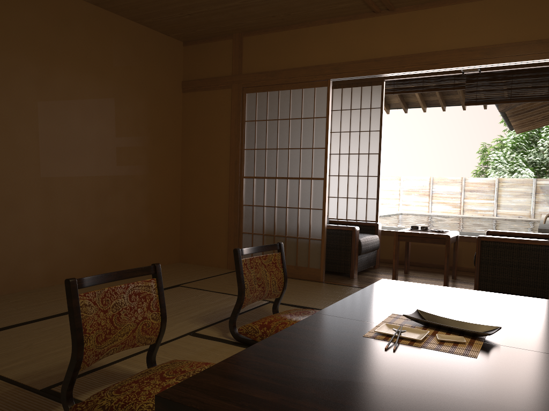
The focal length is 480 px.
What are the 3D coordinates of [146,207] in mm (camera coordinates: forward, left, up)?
(4989, 1348, 74)

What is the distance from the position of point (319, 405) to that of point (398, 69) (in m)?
3.56

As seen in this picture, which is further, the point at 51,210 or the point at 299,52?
the point at 299,52

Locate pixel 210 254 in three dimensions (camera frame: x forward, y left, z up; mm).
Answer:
(5259, 703, -438)

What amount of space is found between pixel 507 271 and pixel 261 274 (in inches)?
94.2

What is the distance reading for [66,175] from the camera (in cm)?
414

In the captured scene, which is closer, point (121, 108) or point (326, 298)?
point (326, 298)

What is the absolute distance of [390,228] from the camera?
22.0ft

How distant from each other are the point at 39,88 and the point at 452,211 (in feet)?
32.0

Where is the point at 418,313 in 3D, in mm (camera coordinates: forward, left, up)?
(2041, -618, -423)

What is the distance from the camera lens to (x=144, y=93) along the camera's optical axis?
4.88m

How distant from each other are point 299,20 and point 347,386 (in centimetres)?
396

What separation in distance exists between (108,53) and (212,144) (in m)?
1.37

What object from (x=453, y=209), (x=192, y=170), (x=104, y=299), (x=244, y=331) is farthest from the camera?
(x=453, y=209)

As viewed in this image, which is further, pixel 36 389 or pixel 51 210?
pixel 51 210

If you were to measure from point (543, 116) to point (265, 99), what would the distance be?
5.01 meters

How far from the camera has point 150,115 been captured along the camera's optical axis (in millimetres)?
4975

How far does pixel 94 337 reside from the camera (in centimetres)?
183

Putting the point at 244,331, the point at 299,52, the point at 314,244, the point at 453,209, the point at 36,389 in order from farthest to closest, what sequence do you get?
the point at 453,209 → the point at 314,244 → the point at 299,52 → the point at 244,331 → the point at 36,389

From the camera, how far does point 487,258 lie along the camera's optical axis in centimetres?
418

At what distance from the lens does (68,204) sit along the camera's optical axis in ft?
13.7

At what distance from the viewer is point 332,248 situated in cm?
491

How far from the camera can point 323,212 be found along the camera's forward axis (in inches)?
180
